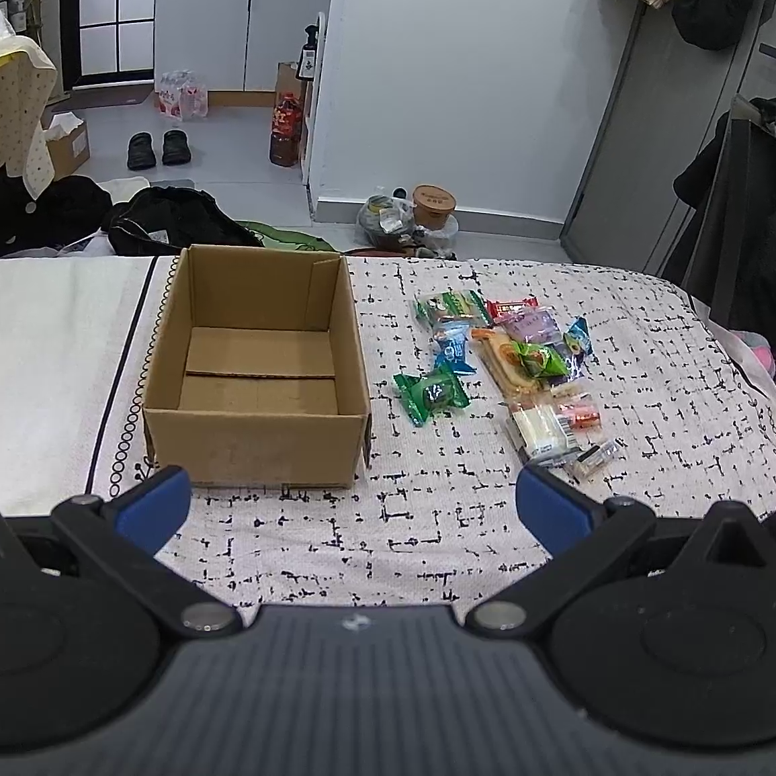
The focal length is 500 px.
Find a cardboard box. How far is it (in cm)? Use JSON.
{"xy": [257, 383], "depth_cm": 46.3}
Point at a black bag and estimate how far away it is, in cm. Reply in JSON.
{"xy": [160, 219], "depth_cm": 108.0}
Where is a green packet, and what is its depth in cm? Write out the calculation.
Location: (425, 395)
Opposite edges: (403, 402), (458, 380)
Size in pixels = √((458 - 403)² + (402 - 380)²) = 59 px
True size ≈ 5.6 cm
Distance = focal length · true size / size in pixels = 500 · 5.6 / 59 = 47.5 cm
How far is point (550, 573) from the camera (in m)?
0.07
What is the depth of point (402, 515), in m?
0.38
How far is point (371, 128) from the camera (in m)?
1.45
